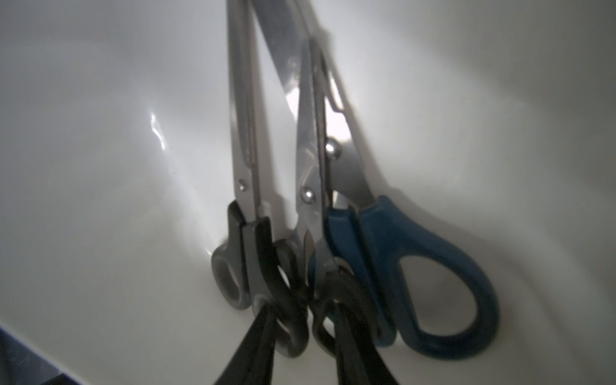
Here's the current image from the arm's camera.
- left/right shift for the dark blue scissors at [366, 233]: right by 0.02m
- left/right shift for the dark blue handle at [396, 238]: right by 0.03m
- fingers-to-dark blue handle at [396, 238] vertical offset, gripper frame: up by 0.04m
